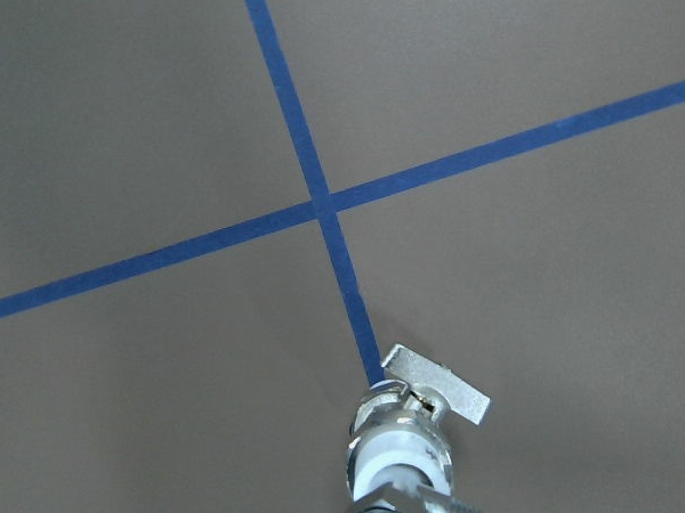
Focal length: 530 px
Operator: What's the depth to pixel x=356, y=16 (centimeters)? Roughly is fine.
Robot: Looks like 27 cm.
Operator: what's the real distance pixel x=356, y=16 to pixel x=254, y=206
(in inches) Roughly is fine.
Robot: About 4 in apart.
